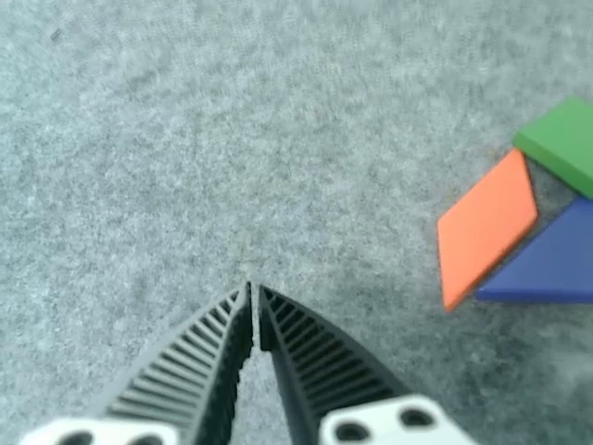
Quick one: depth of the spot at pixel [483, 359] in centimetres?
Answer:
14.8 cm.
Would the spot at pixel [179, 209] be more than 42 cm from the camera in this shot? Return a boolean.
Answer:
False
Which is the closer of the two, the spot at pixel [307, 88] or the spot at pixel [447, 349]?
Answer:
The spot at pixel [447, 349].
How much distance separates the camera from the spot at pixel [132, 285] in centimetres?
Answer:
19.0 cm.
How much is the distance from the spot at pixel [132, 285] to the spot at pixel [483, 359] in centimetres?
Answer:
14.7 cm.
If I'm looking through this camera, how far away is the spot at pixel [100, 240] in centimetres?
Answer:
20.5 cm.
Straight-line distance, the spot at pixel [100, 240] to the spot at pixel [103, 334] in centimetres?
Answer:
4.6 cm.
